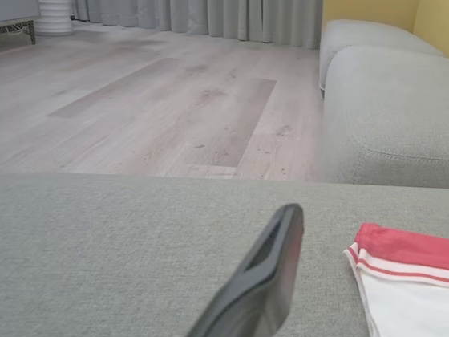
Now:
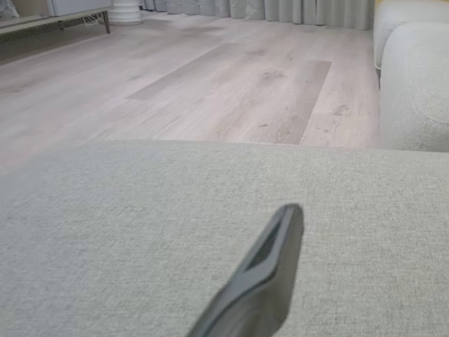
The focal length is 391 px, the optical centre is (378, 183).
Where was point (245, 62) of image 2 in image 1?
[184, 78]
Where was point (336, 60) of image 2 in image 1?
[281, 79]
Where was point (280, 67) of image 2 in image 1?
[221, 85]
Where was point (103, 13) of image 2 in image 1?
[28, 22]
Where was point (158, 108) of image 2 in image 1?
[84, 127]
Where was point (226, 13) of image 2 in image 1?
[166, 26]
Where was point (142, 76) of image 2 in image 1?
[68, 92]
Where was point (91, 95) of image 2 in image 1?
[7, 111]
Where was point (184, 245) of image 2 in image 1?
[64, 304]
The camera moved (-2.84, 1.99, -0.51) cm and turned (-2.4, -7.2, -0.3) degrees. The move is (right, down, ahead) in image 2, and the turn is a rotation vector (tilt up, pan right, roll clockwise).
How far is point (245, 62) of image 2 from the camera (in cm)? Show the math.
Match in image 1: (184, 78)
Lens distortion: small
Corrected for the turn = (184, 78) rotated by (2.4, 7.2, 0.3) degrees = (241, 65)
Disparity in x = 241 - 245 = -4 px, too small to triangulate
Depth by eye ≈ 214.2 cm
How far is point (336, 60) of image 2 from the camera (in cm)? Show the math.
Match in image 1: (281, 79)
Lens distortion: small
Corrected for the turn = (281, 79) rotated by (2.4, 7.2, 0.3) degrees = (332, 63)
Disparity in x = 332 - 336 = -4 px, too small to triangulate
Depth by eye ≈ 237.2 cm
